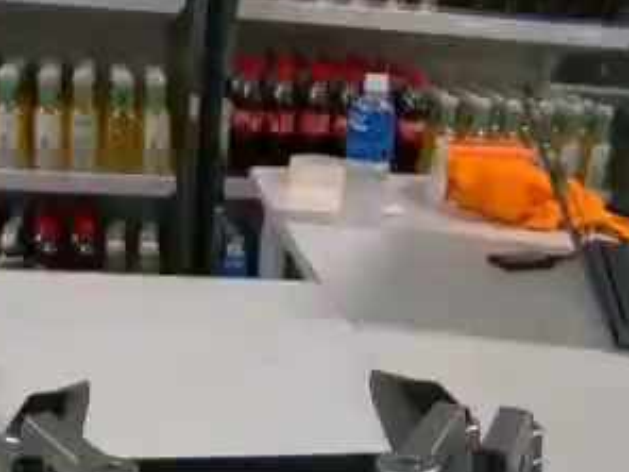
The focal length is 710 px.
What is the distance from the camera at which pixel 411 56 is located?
70.08 inches

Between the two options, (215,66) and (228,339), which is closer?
(228,339)

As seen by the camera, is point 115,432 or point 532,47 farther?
point 532,47

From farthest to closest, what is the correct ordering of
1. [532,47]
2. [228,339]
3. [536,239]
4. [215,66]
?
[532,47], [215,66], [536,239], [228,339]

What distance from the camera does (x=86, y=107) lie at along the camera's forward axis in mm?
1334

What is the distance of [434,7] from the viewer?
150.5 centimetres

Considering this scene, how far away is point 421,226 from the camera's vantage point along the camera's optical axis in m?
1.038

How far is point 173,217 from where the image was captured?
1455 mm

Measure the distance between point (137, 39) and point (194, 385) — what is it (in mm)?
1298

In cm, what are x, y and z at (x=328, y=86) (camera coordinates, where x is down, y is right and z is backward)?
(-30.7, 2.3, -147.2)

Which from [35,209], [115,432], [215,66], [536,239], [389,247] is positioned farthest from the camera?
[35,209]

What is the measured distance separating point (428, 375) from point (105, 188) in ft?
3.071

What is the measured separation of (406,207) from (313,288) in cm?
42.4

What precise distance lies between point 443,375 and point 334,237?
365 millimetres

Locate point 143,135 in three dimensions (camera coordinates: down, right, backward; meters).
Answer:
(-0.201, -0.344, -1.379)

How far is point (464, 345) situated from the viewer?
2.143ft

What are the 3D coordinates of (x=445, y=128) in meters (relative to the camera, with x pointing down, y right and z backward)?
(-0.226, 0.269, -1.541)

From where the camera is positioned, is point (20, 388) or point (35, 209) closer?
point (20, 388)

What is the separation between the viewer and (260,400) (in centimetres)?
51.0

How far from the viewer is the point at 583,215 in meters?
1.119

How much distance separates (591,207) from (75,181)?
911mm

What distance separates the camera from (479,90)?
1652mm

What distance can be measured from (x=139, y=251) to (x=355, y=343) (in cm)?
92.4
